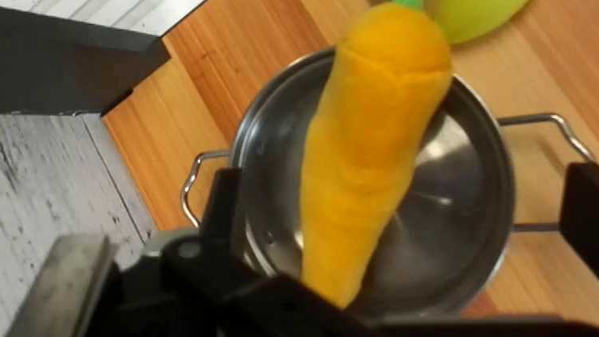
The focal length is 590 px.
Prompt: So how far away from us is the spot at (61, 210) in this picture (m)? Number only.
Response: 0.232

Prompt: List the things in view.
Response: Plush carrot, metal pot, green object, wooden surface, whitish planks, dark grey object, gripper parts.

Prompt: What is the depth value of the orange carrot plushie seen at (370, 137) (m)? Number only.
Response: 0.175

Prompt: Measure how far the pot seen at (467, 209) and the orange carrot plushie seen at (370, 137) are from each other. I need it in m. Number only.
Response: 0.058

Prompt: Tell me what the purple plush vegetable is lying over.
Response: The plush vegetable is orange, not purple; it's over a metal pot.

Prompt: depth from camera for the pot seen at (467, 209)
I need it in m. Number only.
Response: 0.211

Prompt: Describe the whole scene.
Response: A plush orange carrot lies over a shiny metal pot with two handles, which sits on a striped wooden surface. Dark gripper parts show along the bottom and right edges, and part of a green object is at the top. Whitish wood-look planks and a dark grey object are on the left.

